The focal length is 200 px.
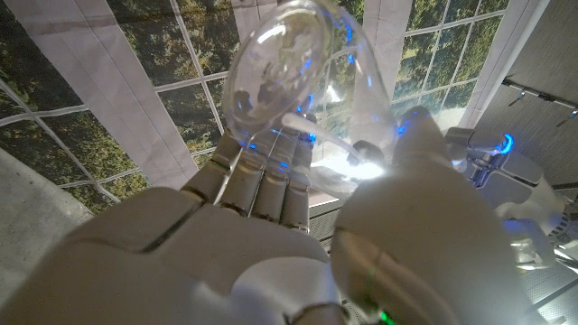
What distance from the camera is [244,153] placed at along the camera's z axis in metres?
0.118

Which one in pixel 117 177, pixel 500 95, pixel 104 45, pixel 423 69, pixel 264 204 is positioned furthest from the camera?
pixel 500 95

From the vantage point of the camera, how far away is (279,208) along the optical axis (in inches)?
4.30

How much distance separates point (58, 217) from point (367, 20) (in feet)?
3.377

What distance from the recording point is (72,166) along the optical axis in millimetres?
552

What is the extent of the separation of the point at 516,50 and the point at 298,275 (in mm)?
1158

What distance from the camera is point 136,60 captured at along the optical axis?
0.451m

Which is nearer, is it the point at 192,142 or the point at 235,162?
the point at 235,162

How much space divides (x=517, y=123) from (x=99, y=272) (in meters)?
2.348

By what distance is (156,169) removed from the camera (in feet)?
2.070

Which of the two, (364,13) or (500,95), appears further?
(500,95)

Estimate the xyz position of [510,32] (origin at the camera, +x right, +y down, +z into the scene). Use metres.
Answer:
(0.764, -0.446, 0.708)

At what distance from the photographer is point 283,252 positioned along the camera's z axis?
6.6cm

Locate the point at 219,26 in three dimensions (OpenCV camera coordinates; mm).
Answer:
(-166, -301, 459)

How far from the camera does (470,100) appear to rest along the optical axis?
85.5 cm

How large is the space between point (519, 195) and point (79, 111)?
2.642 ft

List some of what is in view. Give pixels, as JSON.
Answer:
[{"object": "clear spray bottle", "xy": [297, 67]}]

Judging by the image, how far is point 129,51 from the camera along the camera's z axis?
1.440 ft
